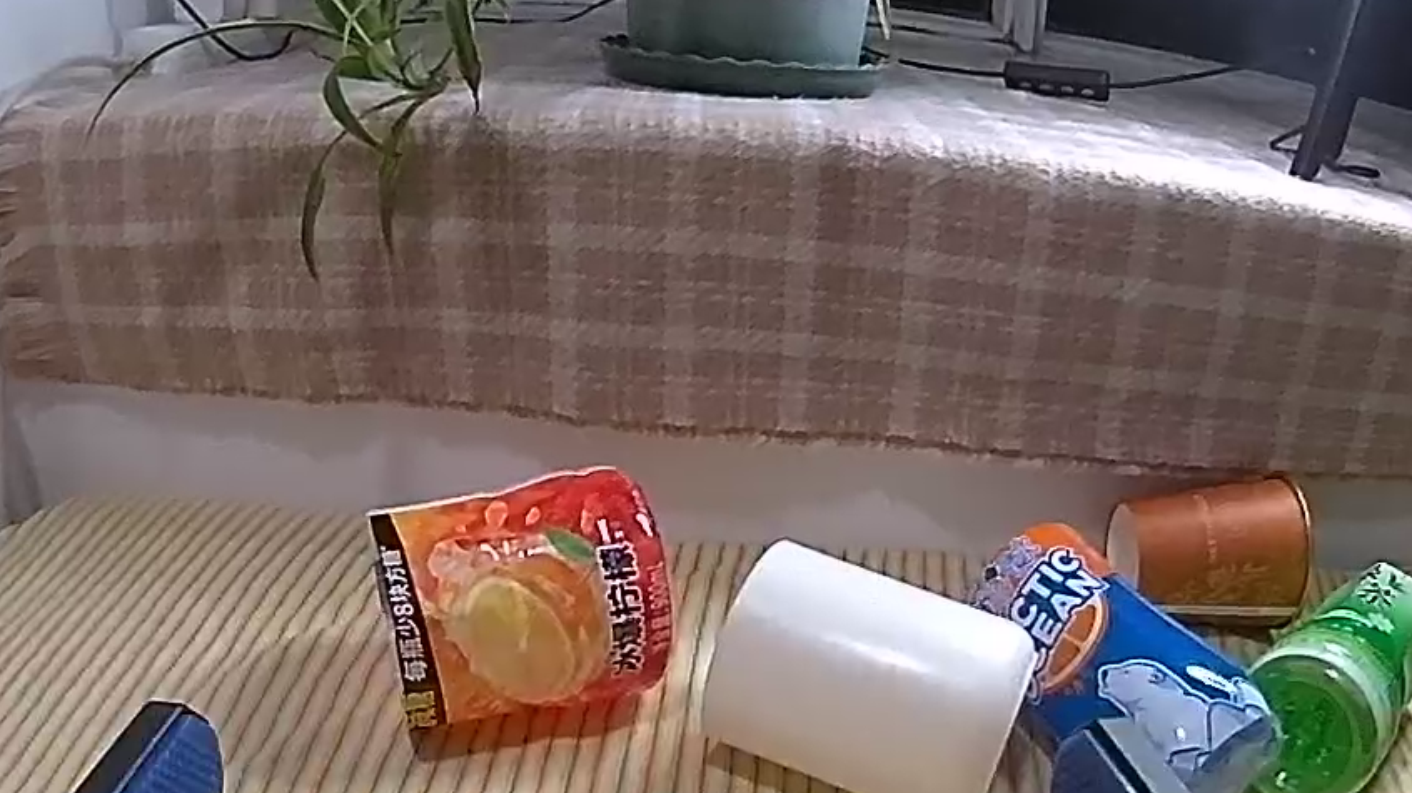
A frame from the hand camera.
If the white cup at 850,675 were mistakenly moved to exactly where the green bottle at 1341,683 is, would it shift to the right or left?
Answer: right
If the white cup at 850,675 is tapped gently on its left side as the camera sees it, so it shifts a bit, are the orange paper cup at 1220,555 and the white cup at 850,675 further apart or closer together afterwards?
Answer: closer together
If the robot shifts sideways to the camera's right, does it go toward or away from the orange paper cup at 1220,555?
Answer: toward
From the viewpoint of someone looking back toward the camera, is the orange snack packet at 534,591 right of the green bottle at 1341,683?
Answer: yes
